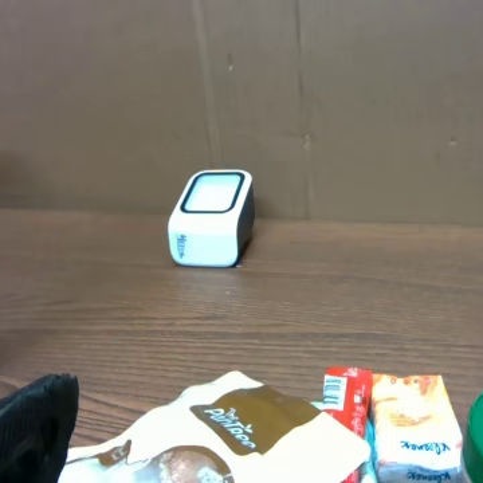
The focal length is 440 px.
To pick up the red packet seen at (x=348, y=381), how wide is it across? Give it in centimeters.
2.9 cm
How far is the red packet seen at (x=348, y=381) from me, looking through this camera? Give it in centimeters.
30.6 cm
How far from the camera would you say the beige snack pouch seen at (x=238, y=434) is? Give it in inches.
10.7 in
